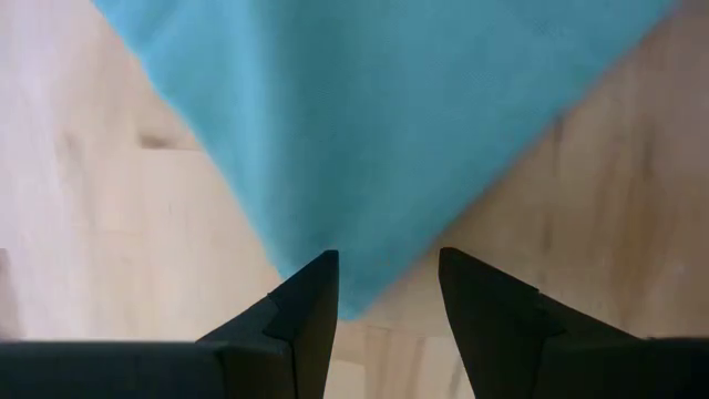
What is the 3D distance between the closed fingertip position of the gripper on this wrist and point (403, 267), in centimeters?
1.0

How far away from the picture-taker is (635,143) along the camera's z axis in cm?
9.9

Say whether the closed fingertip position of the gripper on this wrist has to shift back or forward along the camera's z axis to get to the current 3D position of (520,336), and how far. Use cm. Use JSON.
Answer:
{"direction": "back", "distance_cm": 4.6}

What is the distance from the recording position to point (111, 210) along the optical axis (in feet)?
0.497

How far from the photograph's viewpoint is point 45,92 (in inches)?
5.85

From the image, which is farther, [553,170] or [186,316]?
[186,316]

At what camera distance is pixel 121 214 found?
0.494ft

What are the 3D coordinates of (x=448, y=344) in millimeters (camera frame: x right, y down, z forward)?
(32, 49, 125)

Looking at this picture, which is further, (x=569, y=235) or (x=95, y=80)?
(x=95, y=80)

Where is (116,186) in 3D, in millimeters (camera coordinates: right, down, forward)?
(-100, -7, 148)

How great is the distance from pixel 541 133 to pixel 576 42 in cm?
2.5

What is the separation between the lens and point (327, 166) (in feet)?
0.382

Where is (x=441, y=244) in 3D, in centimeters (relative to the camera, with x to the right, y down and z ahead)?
(2.7, 1.3, 11.4)

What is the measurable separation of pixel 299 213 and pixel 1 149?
15.0 centimetres

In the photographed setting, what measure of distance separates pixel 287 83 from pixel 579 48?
0.084m

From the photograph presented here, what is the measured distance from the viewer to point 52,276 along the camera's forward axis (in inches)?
6.66

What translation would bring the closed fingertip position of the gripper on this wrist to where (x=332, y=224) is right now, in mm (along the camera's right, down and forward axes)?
(-18, -12, 10)

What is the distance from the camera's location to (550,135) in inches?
4.11

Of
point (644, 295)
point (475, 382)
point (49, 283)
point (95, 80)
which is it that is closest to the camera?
point (475, 382)

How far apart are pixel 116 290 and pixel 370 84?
145mm

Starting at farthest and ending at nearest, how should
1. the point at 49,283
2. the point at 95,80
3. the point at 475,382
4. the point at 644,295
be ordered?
the point at 49,283
the point at 95,80
the point at 644,295
the point at 475,382

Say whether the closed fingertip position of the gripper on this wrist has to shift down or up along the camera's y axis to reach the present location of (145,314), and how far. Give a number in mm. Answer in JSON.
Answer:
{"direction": "down", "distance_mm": 30}

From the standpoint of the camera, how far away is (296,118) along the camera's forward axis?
115 millimetres

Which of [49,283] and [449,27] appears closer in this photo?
[449,27]

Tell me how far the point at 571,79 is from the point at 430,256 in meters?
0.065

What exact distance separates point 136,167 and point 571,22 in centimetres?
15.8

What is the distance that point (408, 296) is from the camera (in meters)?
0.125
